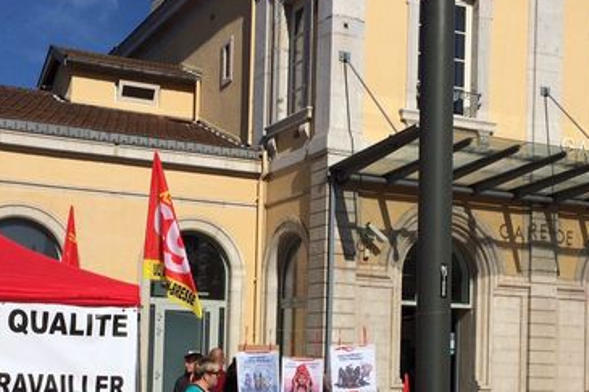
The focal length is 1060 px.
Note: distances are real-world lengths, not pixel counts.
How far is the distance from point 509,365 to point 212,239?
5.18m

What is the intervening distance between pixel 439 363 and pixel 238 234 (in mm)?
12949

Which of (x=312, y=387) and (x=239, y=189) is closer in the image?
(x=312, y=387)

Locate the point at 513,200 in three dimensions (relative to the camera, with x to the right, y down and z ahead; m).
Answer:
(3.49, 0.08, 16.91)

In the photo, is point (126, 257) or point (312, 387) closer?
point (312, 387)

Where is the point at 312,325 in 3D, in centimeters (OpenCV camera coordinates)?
(26, 191, 1563)

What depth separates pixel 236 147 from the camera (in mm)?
17920

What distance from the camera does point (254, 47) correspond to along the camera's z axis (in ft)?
61.0

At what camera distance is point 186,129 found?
777 inches

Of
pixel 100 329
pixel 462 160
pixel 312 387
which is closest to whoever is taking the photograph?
pixel 100 329

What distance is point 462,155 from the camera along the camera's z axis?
15.2 meters

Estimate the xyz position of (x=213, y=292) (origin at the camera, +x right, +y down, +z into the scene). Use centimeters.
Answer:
(-134, 161, 1755)

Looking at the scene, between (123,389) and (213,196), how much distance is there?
10.2 m

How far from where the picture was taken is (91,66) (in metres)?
20.3

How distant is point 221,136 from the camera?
1968cm

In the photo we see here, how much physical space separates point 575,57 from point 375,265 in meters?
5.30

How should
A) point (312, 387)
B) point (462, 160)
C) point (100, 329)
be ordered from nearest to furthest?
point (100, 329) → point (312, 387) → point (462, 160)

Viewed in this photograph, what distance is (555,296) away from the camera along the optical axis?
17.1m

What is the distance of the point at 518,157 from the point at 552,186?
42.3 inches

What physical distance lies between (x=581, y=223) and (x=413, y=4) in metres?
4.61

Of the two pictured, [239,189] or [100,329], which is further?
[239,189]

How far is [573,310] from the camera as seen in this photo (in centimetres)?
1734

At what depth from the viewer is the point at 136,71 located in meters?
20.5
